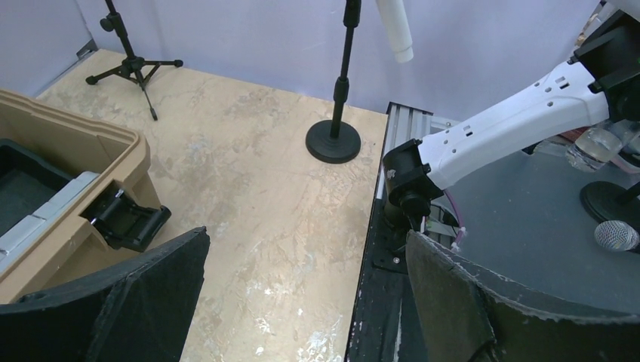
### Work out how far the point at [50, 190] is from the camera's viewpoint. A rough figure will do. Don't use digits.
Forty-five centimetres

### What's the z-distance of the point at [43, 158] from the camera? A rough figure will do. Don't use digits.
Forty-three centimetres

### Can you tell how far the point at [106, 331] is from the camera? A rough figure will do. Don't use digits.
Eight centimetres

### Please tell me the depth of the point at [130, 271] as seen from the camera. A rough figure will do. Don't use digits.
Nine centimetres

### Next, the distance between the point at [79, 305] and the point at [50, 190]. A rough figure will do. Don't use digits.
Fifty-one centimetres

### Give the depth of the point at [243, 38] relative to the camera. A rough figure will do. Don't use digits.
Seventy centimetres

### Let me check the distance from the point at [243, 38] to the point at [43, 158]. A rough figure will do. Don't use digits.
Forty-four centimetres

### Which one is closer up, the point at [45, 32] or the point at [79, 305]?
The point at [79, 305]

